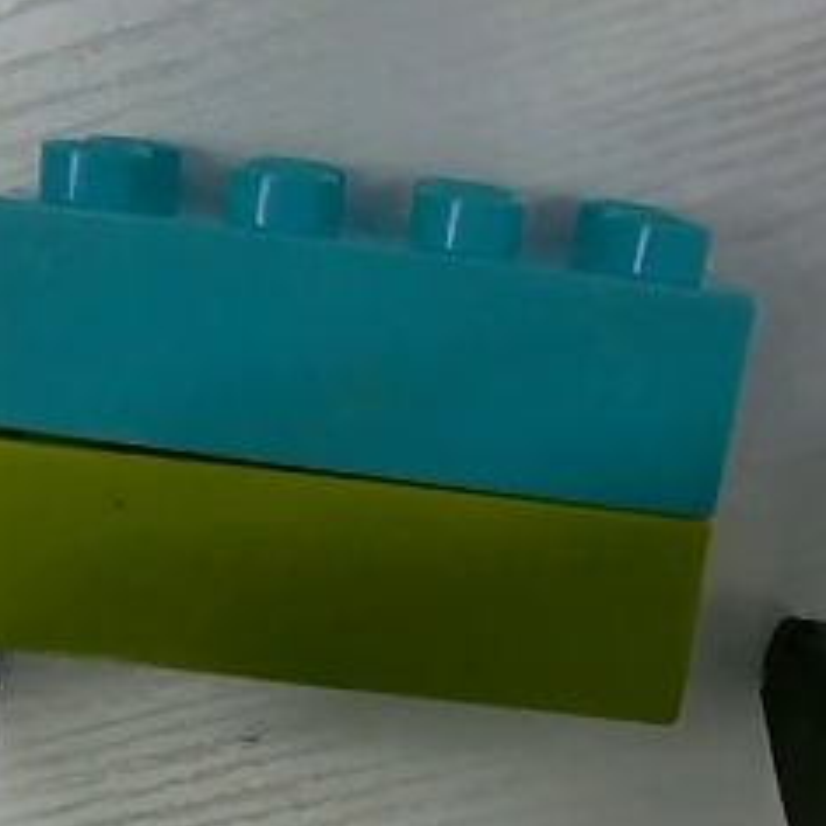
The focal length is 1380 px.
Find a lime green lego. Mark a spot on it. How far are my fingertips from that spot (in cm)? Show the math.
Where the fingertips would meet: pixel (369, 653), depth: about 14.9 cm
Lime green lego: pixel (176, 561), depth: about 12.0 cm
Ahead = object depth - fingertip depth = 12.0 - 14.9 = -2.9 cm
Right of the fingertips: about -1.7 cm
Down from the fingertips: about -1.2 cm
Distance = sqrt(ahead^2 + right^2 + down^2) = sqrt((-2.9)^2 + (-1.7)^2 + (-1.2)^2) = 3.6 cm
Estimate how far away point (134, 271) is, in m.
0.115
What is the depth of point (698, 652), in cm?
15.0
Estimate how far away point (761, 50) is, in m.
0.134
